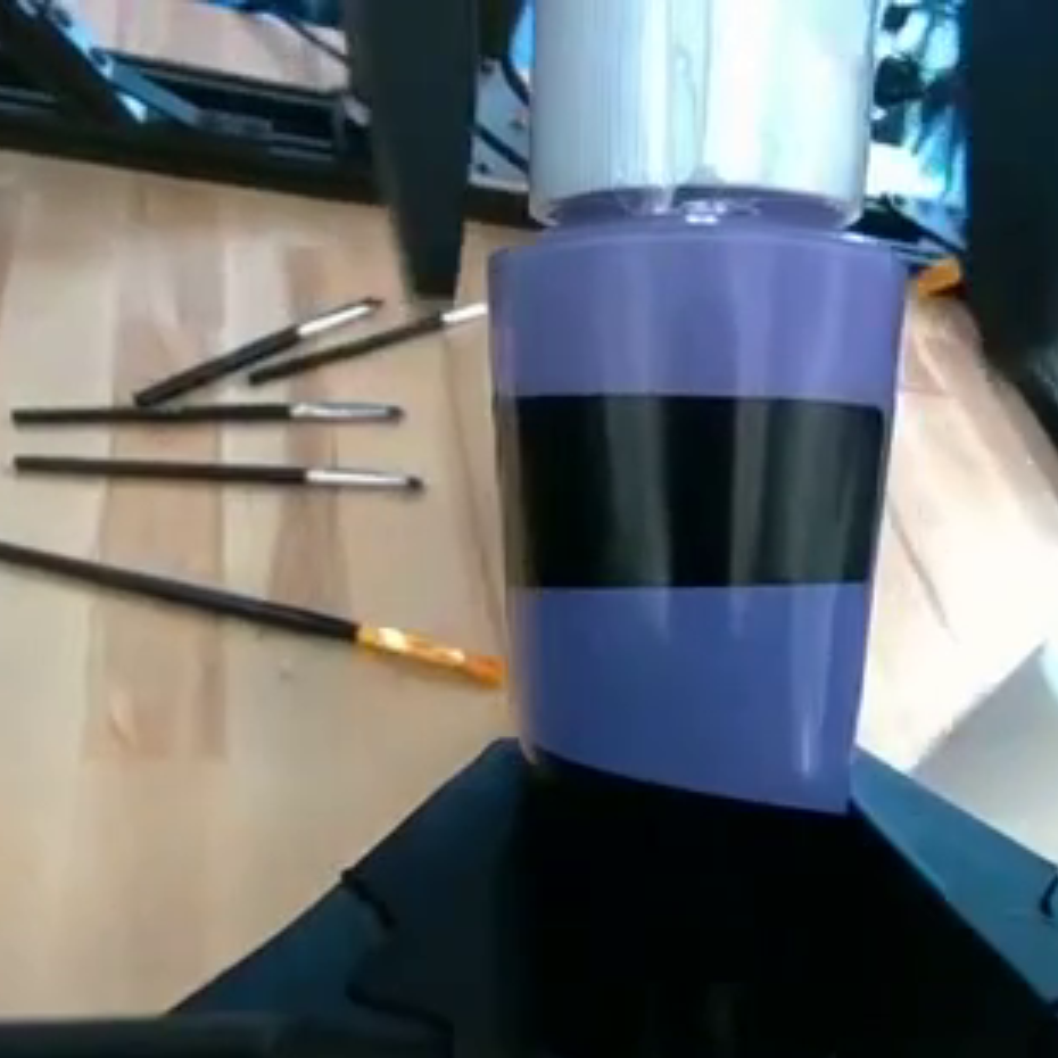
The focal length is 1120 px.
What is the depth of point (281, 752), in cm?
36.1
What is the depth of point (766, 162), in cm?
7.4
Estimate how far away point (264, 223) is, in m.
0.536
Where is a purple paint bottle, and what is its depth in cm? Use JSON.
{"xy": [694, 308], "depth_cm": 7.4}
